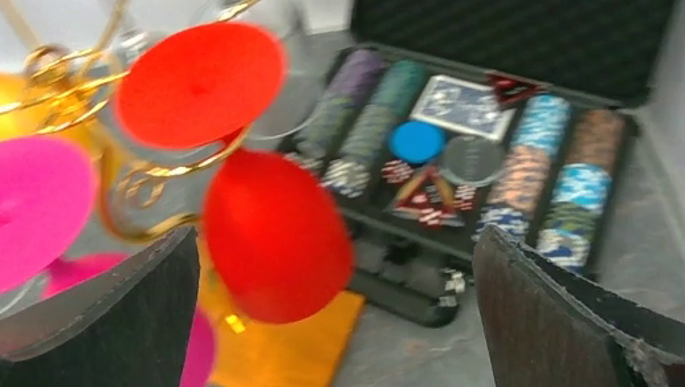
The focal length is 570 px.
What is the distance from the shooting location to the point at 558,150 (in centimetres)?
53.8

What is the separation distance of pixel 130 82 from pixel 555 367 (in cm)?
21.0

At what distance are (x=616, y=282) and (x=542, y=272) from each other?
1.537ft

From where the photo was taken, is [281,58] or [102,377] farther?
[281,58]

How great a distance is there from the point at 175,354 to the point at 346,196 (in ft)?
1.39

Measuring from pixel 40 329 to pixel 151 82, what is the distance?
7.08 inches

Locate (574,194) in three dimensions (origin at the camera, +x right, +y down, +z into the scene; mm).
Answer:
(205, 0, 505)

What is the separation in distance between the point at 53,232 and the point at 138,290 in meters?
0.13

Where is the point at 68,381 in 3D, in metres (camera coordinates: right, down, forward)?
(-0.038, 0.026, 0.079)

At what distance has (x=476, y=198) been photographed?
52.6cm

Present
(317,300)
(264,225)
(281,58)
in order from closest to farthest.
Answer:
(281,58)
(264,225)
(317,300)

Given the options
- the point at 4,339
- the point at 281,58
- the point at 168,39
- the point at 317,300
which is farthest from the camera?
the point at 317,300

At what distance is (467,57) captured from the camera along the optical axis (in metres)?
0.62

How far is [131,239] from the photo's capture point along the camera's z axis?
367mm

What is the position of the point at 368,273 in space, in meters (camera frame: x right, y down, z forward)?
(0.025, 0.074, 0.539)

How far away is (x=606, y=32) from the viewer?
547mm

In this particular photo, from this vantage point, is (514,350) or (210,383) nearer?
(514,350)

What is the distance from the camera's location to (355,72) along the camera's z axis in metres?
0.63

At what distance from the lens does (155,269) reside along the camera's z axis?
11.4 centimetres

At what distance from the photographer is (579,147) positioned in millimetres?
534

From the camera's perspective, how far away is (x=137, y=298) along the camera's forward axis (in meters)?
0.10

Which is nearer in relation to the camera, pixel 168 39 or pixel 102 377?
pixel 102 377

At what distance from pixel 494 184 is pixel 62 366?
485 mm
